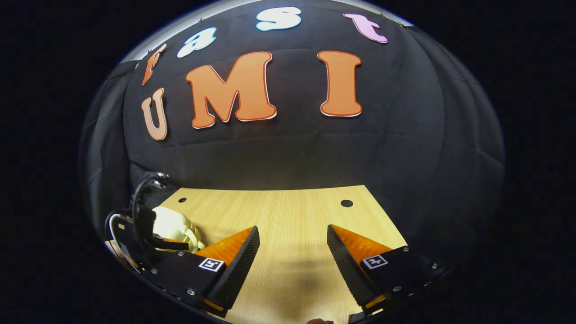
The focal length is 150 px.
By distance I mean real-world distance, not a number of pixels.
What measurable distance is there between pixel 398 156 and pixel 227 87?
0.79 meters

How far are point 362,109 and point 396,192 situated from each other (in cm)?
49.9

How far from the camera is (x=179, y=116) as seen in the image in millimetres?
474

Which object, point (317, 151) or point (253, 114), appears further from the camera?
point (317, 151)

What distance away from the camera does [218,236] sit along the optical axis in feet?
1.42

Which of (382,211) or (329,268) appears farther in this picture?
(382,211)

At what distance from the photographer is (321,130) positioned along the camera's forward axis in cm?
52.5

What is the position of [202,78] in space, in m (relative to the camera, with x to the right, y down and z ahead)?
(-0.333, -0.389, 0.385)

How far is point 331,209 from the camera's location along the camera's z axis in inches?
21.56

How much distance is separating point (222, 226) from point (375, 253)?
0.56 metres

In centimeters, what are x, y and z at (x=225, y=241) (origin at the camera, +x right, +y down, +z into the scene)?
(-5.7, 7.7, 10.6)

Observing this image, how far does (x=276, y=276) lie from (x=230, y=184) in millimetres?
539

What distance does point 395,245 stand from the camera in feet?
0.98

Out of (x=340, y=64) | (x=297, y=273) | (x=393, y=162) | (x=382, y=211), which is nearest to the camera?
(x=297, y=273)

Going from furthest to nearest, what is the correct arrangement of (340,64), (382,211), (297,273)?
(382,211) > (340,64) > (297,273)

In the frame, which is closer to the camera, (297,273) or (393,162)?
(297,273)

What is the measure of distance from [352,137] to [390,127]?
198mm

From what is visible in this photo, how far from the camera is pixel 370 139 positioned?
533 mm

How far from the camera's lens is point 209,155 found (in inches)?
23.34

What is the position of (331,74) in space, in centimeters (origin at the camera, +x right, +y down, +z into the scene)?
(15.2, -37.0, 39.7)

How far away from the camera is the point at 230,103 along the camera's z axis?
459 mm

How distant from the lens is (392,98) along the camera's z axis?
0.42 meters

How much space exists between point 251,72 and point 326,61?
268 mm
